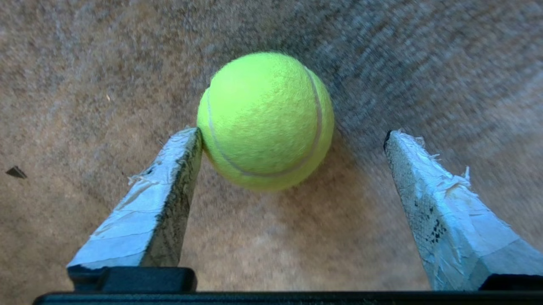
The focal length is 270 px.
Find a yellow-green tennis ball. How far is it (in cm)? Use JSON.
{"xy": [266, 111], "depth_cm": 10.7}
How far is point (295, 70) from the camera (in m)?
0.111
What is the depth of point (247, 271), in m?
0.234
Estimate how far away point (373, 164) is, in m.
0.170
